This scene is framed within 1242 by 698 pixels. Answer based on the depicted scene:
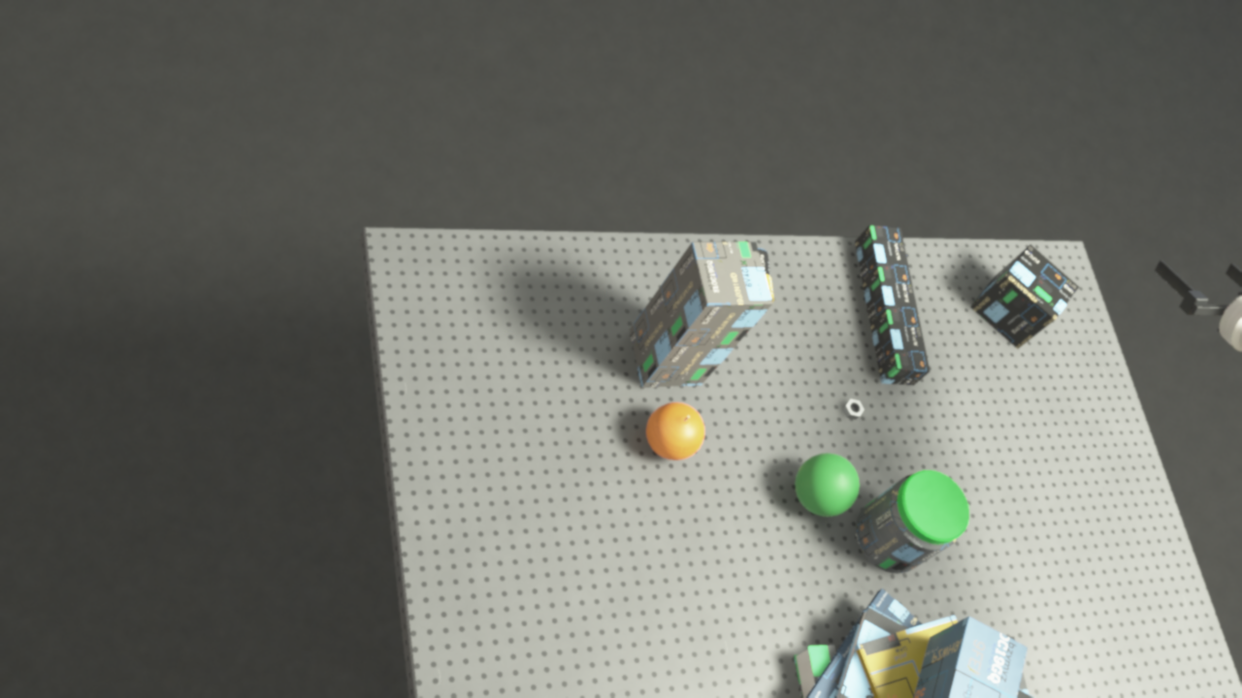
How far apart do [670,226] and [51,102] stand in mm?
1162

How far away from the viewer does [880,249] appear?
1.610 m

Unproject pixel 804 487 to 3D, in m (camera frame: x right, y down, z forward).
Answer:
(0.191, 0.144, 1.425)

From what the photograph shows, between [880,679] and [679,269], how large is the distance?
444mm

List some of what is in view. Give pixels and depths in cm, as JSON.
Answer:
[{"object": "box", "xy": [700, 313], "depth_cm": 132.3}]

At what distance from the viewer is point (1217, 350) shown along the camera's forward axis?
3075 mm

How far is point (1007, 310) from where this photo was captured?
1.633 m

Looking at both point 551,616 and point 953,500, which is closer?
point 551,616

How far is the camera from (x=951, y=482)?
4.629ft

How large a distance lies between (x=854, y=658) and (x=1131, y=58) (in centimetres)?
257.5

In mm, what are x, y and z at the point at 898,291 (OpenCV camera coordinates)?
(323, -67, 1591)

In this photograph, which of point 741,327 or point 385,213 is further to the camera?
point 385,213

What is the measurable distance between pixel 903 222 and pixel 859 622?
1705 mm

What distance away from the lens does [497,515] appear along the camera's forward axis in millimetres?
1346

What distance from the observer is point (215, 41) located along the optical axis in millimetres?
2582

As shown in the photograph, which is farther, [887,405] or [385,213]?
[385,213]

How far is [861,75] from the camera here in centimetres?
310.3

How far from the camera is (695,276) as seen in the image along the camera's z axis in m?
1.330
